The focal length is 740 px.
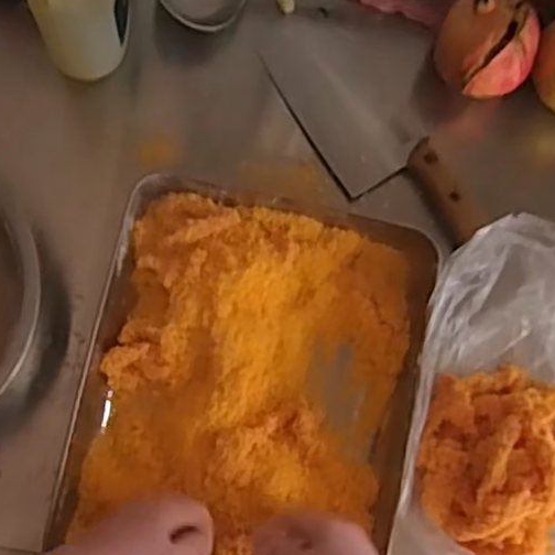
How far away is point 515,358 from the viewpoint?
2.270 ft

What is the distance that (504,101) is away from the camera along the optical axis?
2.657 feet

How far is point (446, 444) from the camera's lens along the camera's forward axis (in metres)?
0.631

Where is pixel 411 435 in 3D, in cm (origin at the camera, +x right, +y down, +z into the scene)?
(11.0, 13.3, 61.3)

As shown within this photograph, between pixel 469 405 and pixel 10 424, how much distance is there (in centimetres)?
42.3

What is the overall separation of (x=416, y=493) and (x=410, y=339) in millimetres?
135

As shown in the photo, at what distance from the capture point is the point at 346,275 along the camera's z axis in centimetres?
68.0

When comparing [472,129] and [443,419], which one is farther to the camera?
[472,129]

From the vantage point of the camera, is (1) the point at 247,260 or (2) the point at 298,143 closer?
(1) the point at 247,260

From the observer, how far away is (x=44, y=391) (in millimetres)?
708

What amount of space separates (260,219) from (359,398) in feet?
0.602

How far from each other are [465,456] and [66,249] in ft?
1.368

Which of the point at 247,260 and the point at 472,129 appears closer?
the point at 247,260

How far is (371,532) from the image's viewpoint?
0.618 meters

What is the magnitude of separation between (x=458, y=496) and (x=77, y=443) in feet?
1.070

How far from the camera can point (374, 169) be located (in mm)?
724

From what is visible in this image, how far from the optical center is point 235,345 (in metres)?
0.636

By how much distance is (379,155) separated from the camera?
728 mm

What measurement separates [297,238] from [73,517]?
31.3 centimetres

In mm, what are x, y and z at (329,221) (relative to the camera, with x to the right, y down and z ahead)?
(45, -47, 676)

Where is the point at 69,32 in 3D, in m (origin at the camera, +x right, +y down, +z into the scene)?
(-0.178, -0.204, 0.645)
